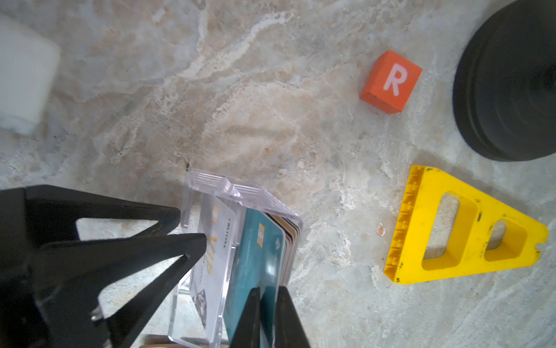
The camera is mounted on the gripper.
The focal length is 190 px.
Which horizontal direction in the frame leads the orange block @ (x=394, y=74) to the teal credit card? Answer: left
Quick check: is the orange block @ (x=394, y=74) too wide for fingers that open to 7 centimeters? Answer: nope
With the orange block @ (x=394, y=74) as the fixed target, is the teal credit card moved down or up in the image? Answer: up
